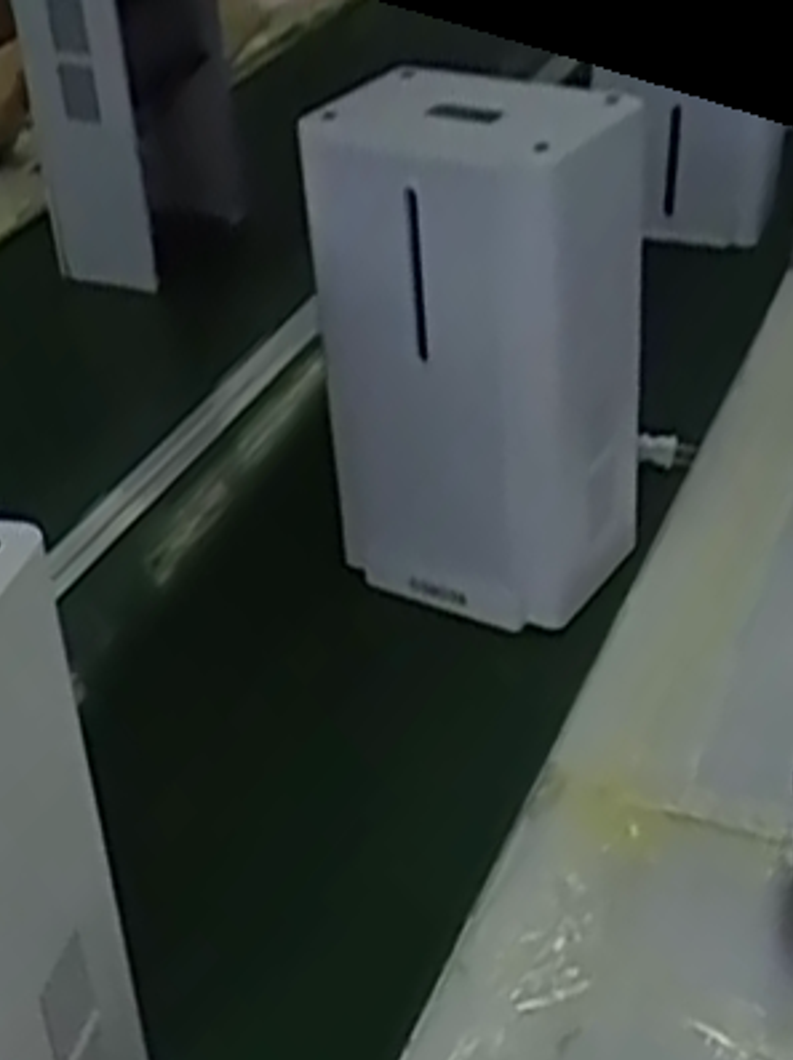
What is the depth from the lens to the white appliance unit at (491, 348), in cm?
107.2
